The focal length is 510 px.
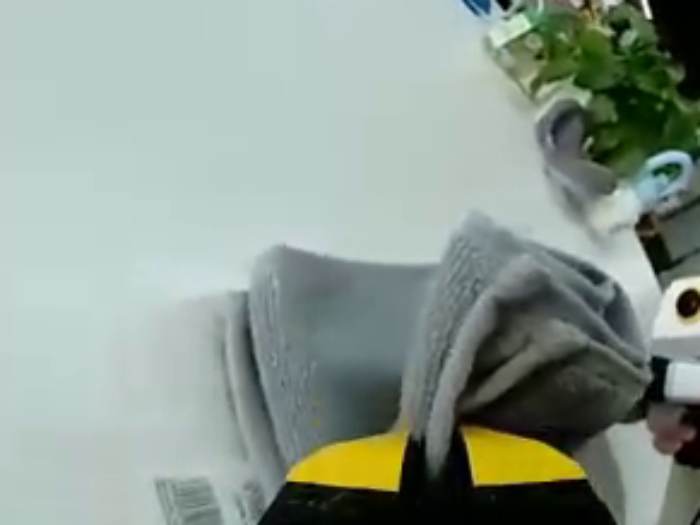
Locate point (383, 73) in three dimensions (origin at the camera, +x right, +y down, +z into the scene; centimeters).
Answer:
(2.1, -13.5, 34.9)

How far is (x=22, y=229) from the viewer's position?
0.113m

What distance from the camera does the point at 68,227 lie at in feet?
0.409

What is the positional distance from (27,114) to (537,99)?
77.0 cm

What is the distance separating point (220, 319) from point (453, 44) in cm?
52.9

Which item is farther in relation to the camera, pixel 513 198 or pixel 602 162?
pixel 602 162

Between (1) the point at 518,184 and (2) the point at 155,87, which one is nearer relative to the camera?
(2) the point at 155,87

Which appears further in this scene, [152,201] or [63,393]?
[152,201]

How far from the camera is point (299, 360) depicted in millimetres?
145

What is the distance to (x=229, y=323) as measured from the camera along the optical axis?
0.154 metres

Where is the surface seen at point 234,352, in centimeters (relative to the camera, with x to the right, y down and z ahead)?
(-3.5, 2.7, 14.8)

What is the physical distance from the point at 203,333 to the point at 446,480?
0.267ft

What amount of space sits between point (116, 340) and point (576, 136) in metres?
0.752

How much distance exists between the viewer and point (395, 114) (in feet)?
1.094

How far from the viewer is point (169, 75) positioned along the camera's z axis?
17.7 cm

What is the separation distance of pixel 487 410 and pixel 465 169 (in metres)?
0.304

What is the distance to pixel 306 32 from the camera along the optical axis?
0.912 feet

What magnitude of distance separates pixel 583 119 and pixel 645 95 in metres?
0.109

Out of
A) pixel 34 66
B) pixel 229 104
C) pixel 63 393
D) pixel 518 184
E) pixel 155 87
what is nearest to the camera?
pixel 63 393

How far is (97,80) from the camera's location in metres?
0.148

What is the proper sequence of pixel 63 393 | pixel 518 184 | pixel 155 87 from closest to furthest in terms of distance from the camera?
pixel 63 393, pixel 155 87, pixel 518 184

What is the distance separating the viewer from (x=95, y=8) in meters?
0.155

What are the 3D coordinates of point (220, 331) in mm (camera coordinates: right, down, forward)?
(-40, 21, 152)
